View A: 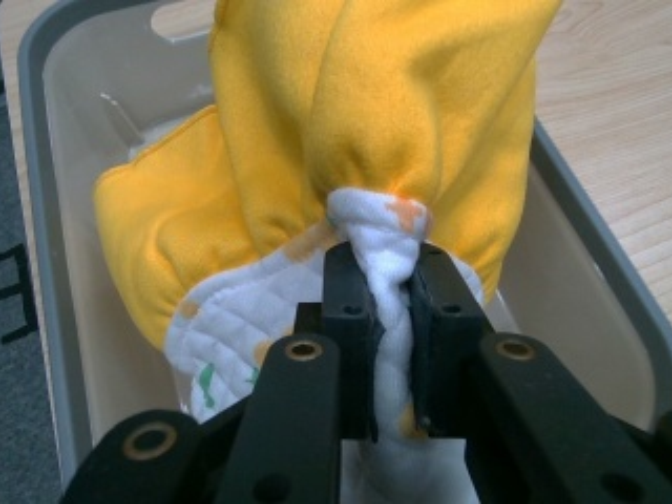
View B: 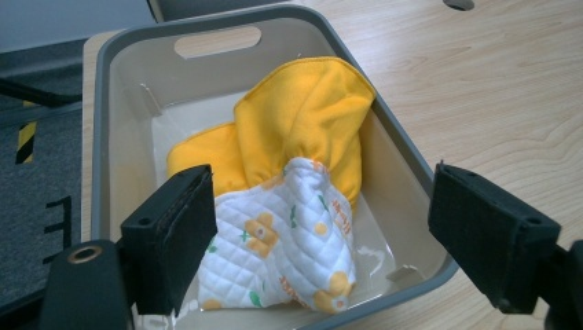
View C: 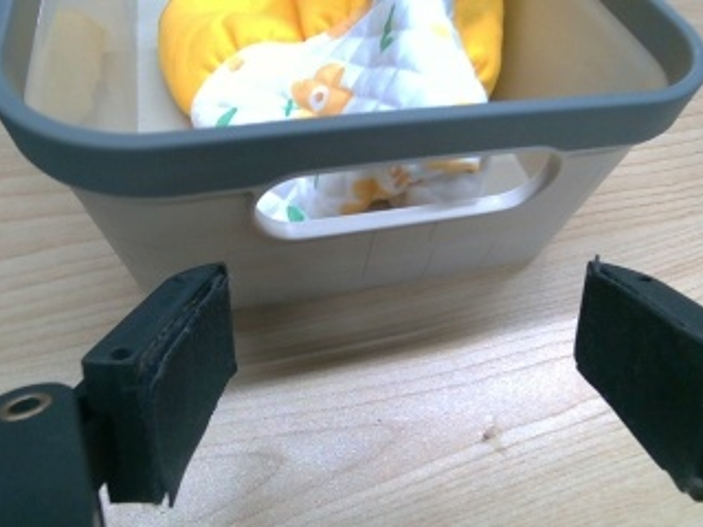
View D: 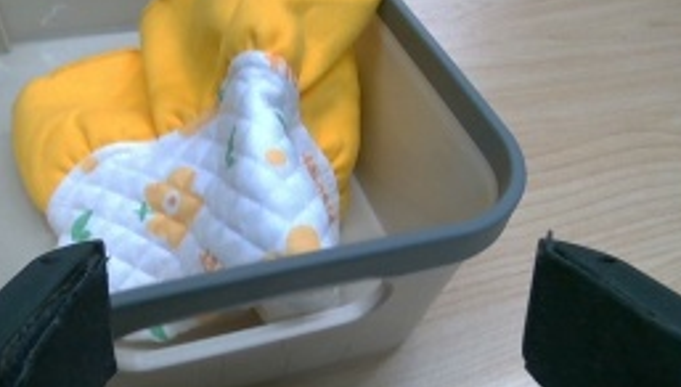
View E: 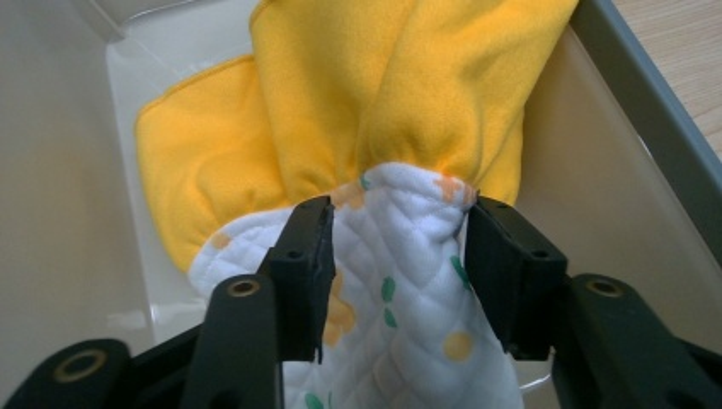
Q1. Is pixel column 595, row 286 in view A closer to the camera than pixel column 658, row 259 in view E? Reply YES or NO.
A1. NO

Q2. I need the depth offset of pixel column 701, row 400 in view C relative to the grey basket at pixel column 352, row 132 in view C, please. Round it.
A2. roughly -0.04m

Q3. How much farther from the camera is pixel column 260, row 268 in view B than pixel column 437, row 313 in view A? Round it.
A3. 0.13m

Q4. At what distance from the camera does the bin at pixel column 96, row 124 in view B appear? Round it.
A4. roughly 0.19m

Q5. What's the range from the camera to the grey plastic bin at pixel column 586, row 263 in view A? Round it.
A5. roughly 0.17m

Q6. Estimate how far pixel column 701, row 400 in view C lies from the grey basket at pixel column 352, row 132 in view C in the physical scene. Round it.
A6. roughly 0.08m

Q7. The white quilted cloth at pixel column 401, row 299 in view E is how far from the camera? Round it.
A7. roughly 0.09m

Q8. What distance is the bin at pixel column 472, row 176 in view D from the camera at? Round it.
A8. roughly 0.21m

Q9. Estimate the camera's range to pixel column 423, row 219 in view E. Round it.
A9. roughly 0.09m

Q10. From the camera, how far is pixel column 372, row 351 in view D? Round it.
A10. roughly 0.23m

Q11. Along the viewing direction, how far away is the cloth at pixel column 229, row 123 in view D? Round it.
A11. roughly 0.20m

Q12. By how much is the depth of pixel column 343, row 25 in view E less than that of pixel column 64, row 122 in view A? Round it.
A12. 0.11m

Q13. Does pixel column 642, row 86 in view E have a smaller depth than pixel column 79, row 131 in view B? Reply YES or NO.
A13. YES

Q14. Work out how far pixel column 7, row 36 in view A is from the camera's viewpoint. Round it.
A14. roughly 0.33m

